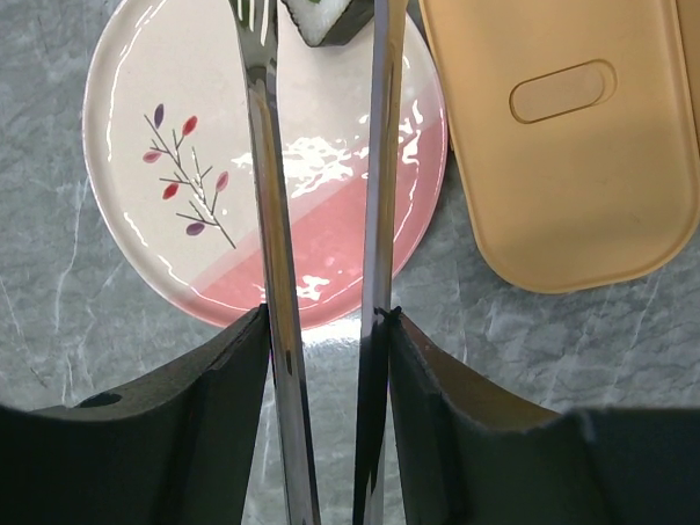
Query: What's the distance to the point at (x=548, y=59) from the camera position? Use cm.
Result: around 21.0 cm
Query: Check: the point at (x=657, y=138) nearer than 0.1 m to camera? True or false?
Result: false
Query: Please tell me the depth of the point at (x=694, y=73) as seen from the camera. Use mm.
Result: around 192 mm
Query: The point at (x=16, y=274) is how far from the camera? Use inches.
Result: around 12.4 in
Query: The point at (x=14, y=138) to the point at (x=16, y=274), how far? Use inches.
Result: around 3.7 in
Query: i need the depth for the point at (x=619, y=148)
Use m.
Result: around 0.211 m
